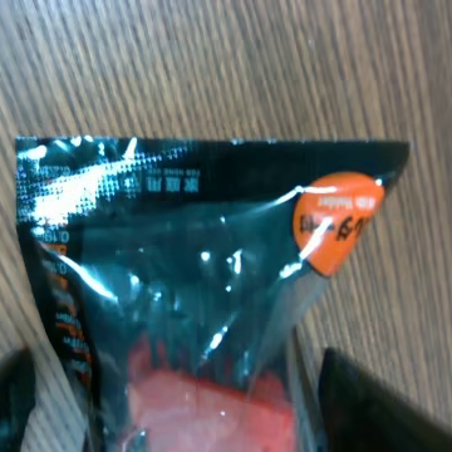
[INFO] EE-frame delta to the packet: right 3 mm, up 36 mm, back 1 mm
